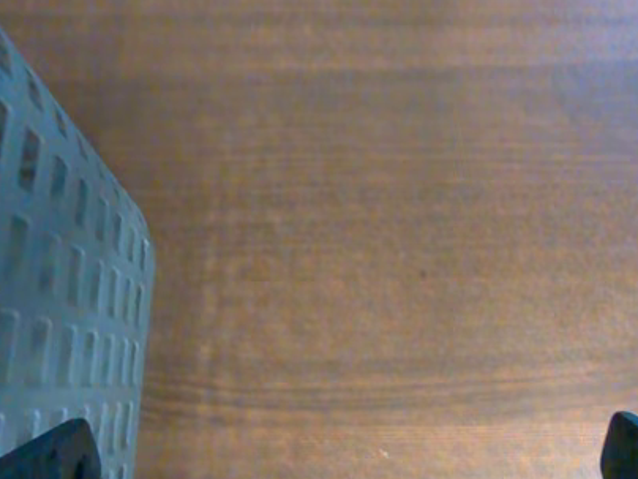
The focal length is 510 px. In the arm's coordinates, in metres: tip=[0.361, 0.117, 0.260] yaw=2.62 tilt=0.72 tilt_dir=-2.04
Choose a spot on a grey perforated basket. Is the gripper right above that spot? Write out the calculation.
Grey perforated basket: at (2, 264)
Going straight down, the gripper lands at: (370, 414)
Gap right in the picture ≈ -0.131 m
Gap up in the picture ≈ 0.055 m
Picture right, in the arm's axes = (cos(yaw), sin(yaw)) = (cos(2.62), sin(2.62)) = (-0.867, 0.498)
Picture up, in the arm's axes = (-sin(yaw), cos(yaw)) = (-0.498, -0.867)
Move = gap right × picture right + gap up × picture up = -0.131 × (-0.867, 0.498) + 0.055 × (-0.498, -0.867) = (0.086, -0.113) m
Target = tip + move = (0.361, 0.117) + (0.086, -0.113) = (0.447, 0.004) m
Length of the move = √(0.086² + (-0.113)²) = 0.142 m
Lined up (within 0.02 m)? 0.142 ≥ 0.02, so no
